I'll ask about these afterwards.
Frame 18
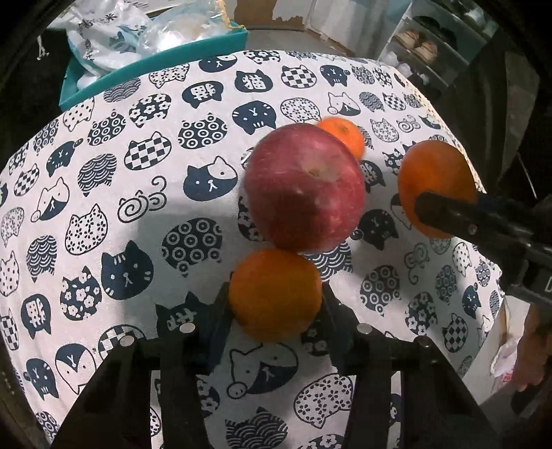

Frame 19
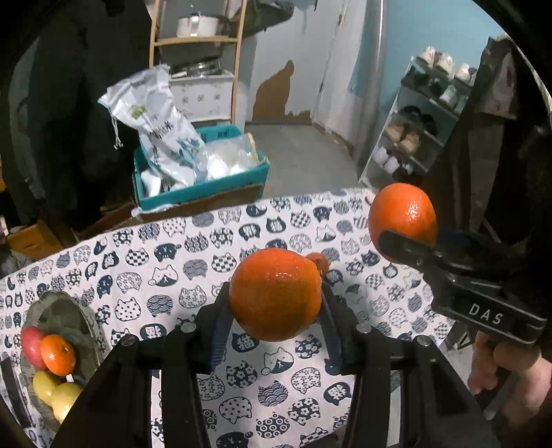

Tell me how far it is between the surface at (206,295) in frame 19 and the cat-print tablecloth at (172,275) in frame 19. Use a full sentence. As the crow flies, the surface at (206,295) in frame 19 to the cat-print tablecloth at (172,275) in frame 19 is 6.2 centimeters.
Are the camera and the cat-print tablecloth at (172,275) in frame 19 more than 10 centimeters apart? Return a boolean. True
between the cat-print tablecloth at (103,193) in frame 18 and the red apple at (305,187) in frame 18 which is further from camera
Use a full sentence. In terms of distance to the camera, between the cat-print tablecloth at (103,193) in frame 18 and the red apple at (305,187) in frame 18 the larger belongs to the cat-print tablecloth.
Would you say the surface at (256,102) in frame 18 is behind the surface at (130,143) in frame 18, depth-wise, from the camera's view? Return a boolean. True
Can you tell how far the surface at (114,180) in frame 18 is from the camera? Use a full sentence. The distance between the camera and the surface at (114,180) in frame 18 comes out to 12.4 centimeters.
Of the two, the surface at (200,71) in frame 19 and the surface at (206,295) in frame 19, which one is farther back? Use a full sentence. Between the surface at (200,71) in frame 19 and the surface at (206,295) in frame 19, the more distant from the lens is the surface at (200,71) in frame 19.
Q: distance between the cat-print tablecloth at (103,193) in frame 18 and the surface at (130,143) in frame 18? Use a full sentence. The Euclidean distance from the cat-print tablecloth at (103,193) in frame 18 to the surface at (130,143) in frame 18 measures 4.7 centimeters.
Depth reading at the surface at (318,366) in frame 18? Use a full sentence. Measured from the camera, the surface at (318,366) in frame 18 is 11.5 centimeters away.
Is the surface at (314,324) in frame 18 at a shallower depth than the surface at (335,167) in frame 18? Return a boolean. False
